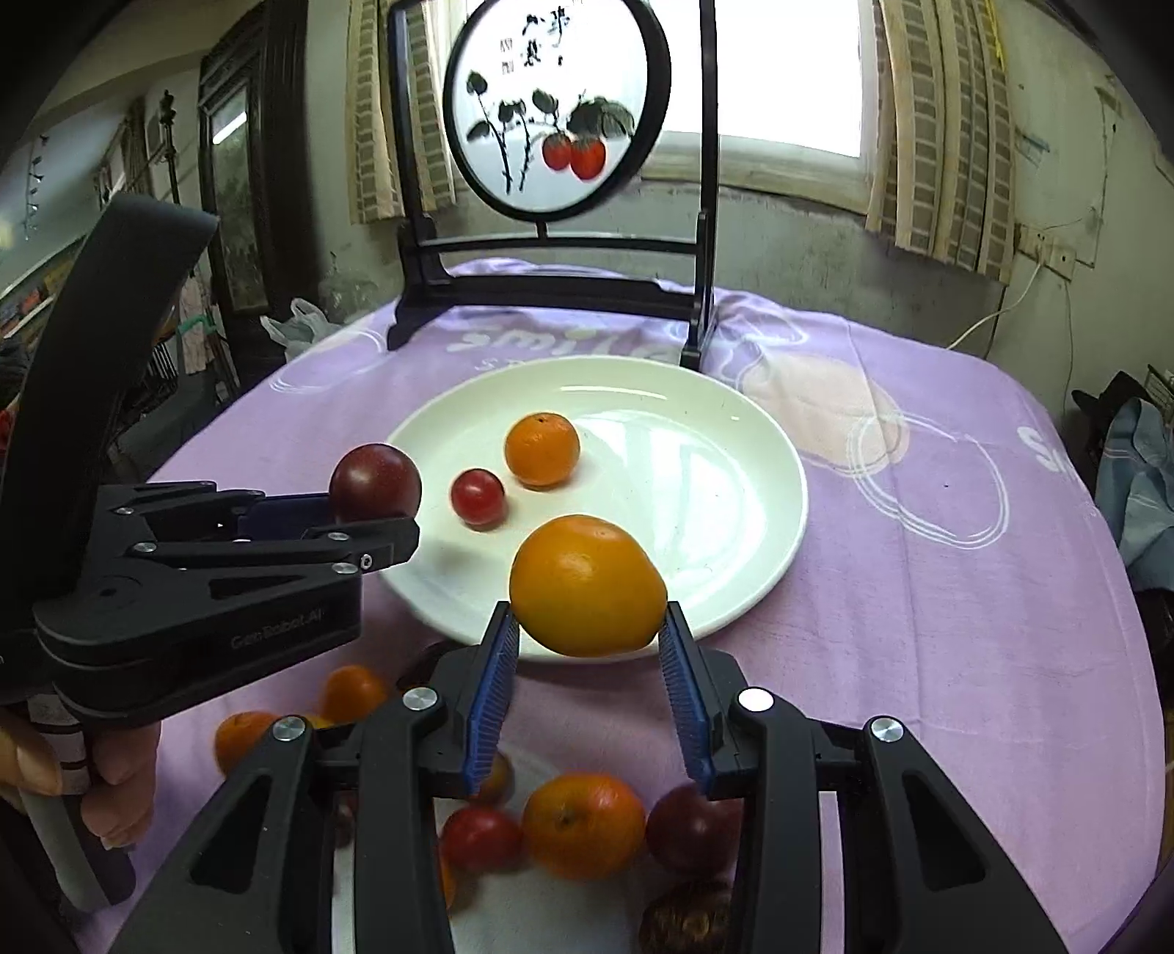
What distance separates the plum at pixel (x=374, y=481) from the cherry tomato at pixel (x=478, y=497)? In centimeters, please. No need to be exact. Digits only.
9
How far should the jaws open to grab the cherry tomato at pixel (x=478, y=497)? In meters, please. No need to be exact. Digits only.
0.03
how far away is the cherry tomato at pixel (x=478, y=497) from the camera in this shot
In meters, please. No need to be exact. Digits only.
0.24
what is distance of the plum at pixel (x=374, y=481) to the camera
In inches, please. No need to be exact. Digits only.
6
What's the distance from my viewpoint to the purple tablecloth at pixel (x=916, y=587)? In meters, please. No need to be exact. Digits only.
0.21
